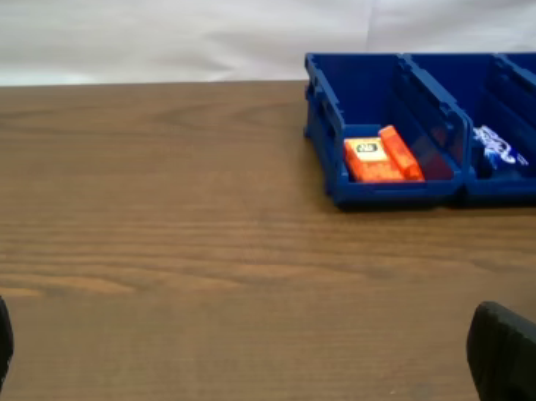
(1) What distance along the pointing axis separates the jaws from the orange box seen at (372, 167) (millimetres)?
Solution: 281mm
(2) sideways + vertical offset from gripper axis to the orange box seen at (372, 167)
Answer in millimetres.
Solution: 99mm to the right, 110mm down
